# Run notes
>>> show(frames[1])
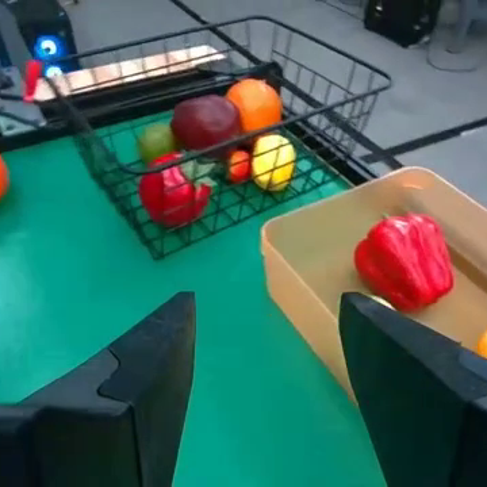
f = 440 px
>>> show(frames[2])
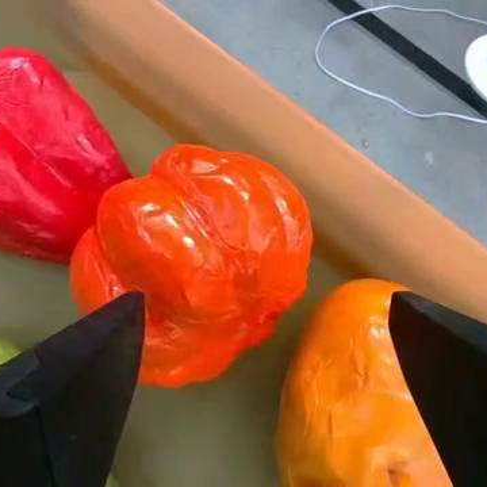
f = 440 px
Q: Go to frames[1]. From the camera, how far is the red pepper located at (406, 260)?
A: About 34.2 cm.
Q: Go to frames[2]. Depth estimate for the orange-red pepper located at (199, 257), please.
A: I'd say 11.6 cm.
